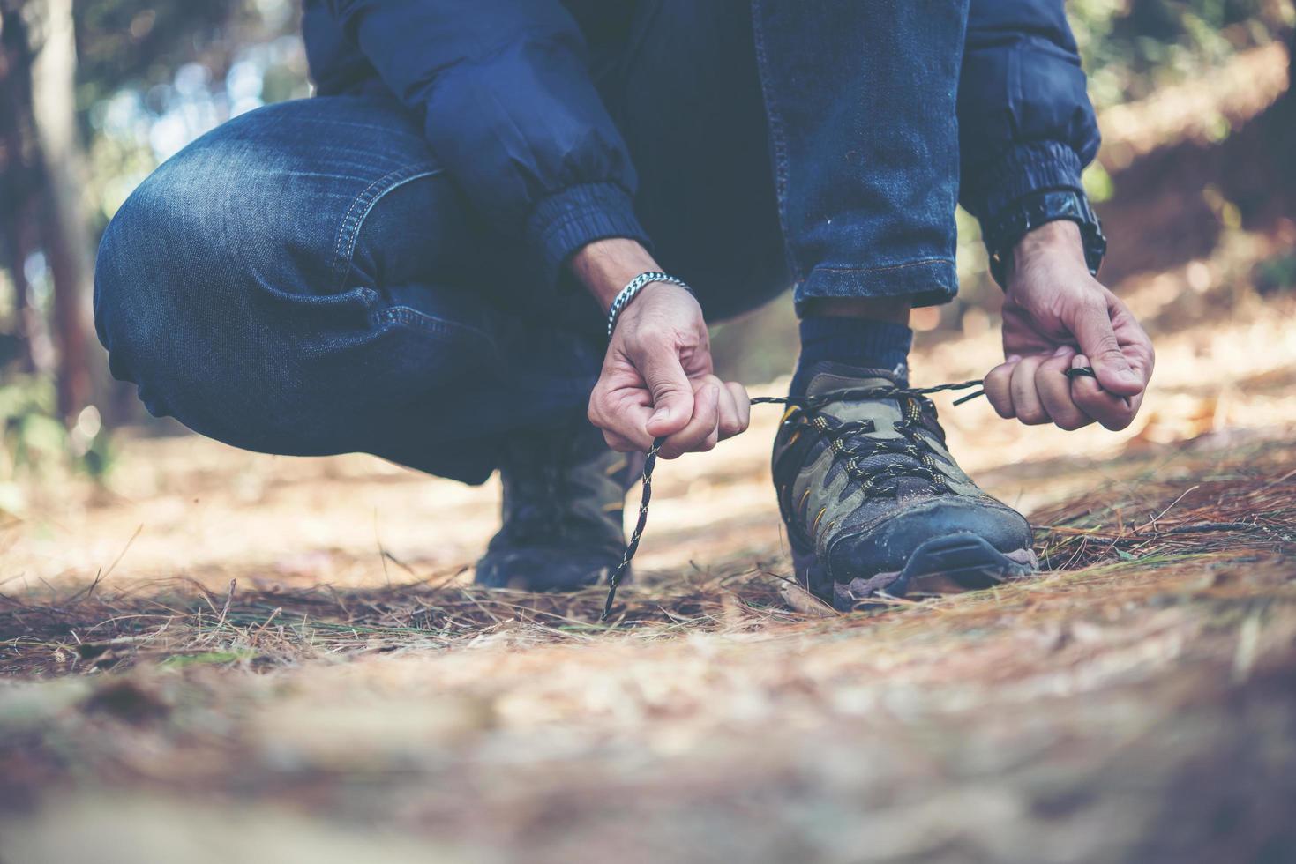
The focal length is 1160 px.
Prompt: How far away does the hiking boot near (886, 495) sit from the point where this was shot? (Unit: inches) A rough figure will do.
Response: 29

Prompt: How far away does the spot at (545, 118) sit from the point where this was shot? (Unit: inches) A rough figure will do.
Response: 31

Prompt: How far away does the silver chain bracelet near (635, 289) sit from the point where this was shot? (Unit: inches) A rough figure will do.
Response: 30

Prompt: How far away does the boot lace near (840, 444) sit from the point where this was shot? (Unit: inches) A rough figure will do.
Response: 31

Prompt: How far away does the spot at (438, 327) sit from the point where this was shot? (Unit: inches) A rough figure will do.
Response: 34

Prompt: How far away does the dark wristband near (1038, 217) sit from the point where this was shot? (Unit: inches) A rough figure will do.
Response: 33

